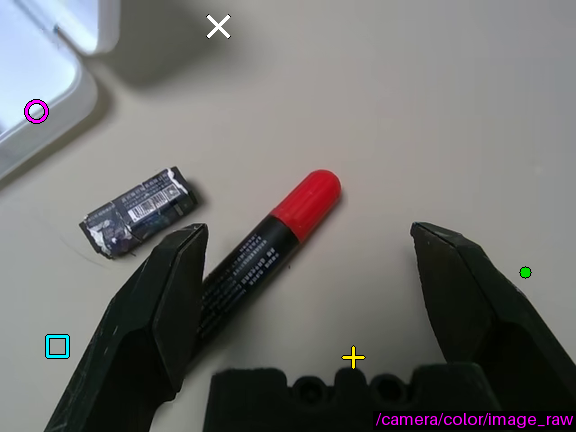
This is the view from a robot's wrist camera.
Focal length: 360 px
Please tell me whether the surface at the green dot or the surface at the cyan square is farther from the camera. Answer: The surface at the green dot
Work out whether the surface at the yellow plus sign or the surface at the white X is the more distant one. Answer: The surface at the white X
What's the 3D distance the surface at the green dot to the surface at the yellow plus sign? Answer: 0.082 m
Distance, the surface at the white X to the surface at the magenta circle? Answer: 0.096 m
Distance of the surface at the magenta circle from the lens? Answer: 0.146 m
